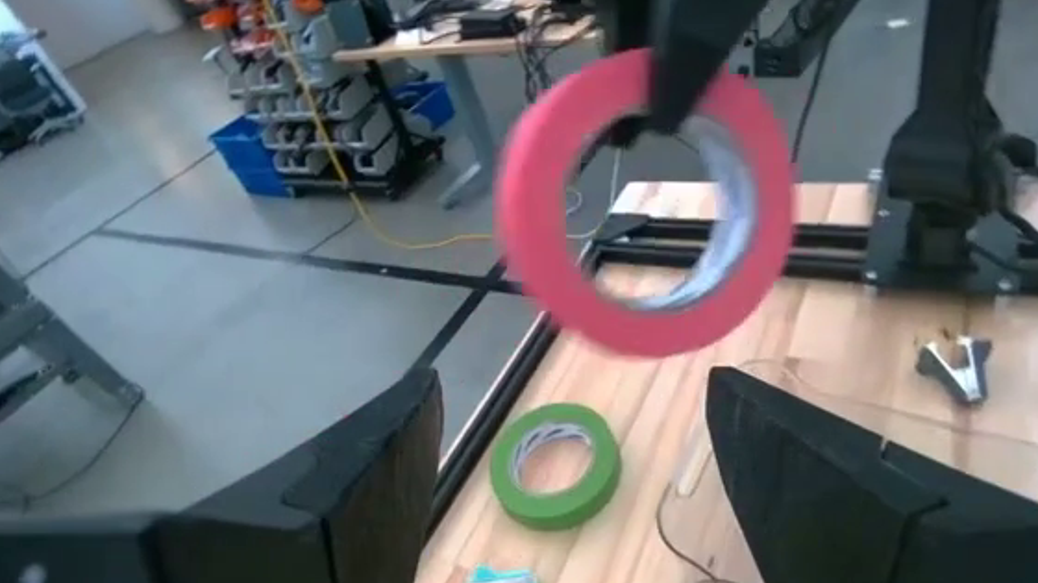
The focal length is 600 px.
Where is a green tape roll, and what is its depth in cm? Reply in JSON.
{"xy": [561, 509], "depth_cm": 50.4}
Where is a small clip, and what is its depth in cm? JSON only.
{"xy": [963, 380], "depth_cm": 49.2}
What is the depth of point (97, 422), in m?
2.401
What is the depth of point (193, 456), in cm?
209.2
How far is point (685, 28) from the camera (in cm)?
20.4
